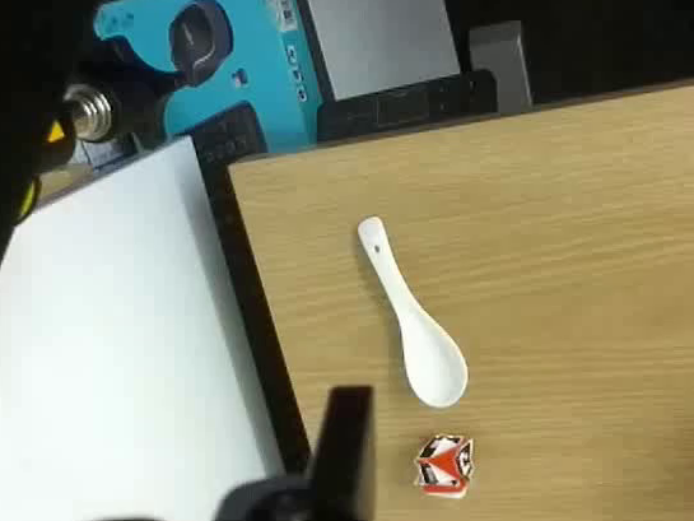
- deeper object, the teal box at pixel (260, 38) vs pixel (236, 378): teal box at pixel (260, 38)
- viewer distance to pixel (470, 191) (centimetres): 61.9
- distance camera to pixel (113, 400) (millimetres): 656
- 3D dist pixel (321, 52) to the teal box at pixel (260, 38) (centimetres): 26.1
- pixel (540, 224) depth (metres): 0.609
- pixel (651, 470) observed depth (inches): 25.4
